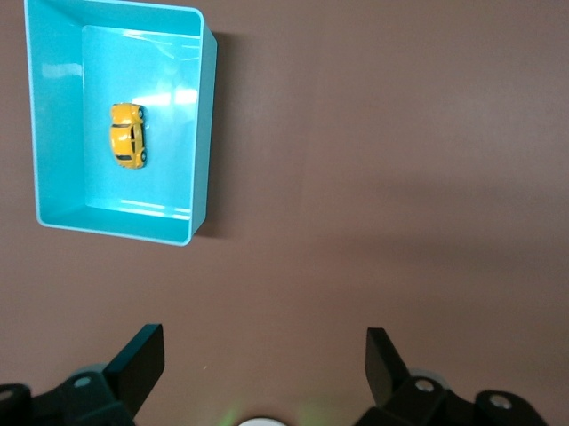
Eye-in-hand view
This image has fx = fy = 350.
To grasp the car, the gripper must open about 50 mm.
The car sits 547 mm from the camera.
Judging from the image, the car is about 105 mm long.
